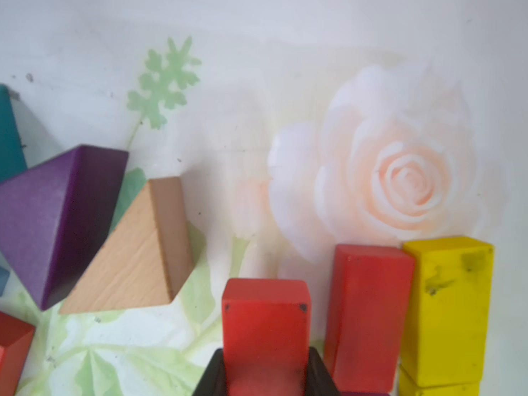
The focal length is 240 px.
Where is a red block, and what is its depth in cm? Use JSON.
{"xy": [372, 270], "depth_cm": 9.7}
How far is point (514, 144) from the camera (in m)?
0.104
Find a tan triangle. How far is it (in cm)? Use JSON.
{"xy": [136, 274], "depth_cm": 8.3}
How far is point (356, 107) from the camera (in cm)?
10.1
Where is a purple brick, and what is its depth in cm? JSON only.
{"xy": [46, 213], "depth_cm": 7.8}
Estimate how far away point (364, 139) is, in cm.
10.3
